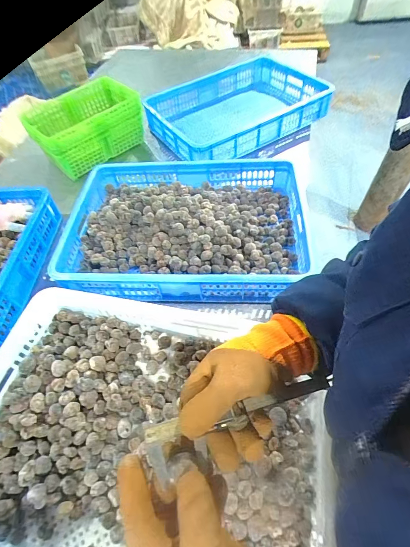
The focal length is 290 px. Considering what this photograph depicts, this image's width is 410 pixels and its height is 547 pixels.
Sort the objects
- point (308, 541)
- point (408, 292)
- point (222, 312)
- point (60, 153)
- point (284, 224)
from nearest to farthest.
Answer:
point (408, 292)
point (308, 541)
point (222, 312)
point (284, 224)
point (60, 153)

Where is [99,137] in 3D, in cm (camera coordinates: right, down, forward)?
(-33.8, -43.4, 92.9)

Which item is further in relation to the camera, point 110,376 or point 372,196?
point 372,196

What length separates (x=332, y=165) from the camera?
2181 millimetres

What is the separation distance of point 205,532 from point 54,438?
0.376 meters

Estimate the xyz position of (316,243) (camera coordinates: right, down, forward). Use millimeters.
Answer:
(651, -175, 1695)

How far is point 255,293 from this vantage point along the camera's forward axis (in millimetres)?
653

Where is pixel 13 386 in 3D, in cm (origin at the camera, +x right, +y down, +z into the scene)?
(-35.4, 20.9, 53.7)

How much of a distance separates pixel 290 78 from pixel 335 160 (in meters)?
1.221

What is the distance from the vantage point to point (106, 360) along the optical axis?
0.567 meters

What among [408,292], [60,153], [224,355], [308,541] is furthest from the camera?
[60,153]

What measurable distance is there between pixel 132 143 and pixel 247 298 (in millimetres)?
722

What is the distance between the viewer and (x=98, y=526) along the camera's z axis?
1.475 feet

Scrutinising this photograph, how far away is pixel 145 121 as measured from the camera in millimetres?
1017

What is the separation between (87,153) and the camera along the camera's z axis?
3.047 feet

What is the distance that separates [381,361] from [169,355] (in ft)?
1.579

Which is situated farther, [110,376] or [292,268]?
[292,268]

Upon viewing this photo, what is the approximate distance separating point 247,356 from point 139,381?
0.332 meters

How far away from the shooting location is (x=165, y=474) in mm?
257

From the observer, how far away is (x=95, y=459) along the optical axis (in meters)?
0.489

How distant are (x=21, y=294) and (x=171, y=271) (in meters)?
0.359

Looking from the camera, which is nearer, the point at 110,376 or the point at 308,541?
the point at 308,541

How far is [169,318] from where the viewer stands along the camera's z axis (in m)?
0.595
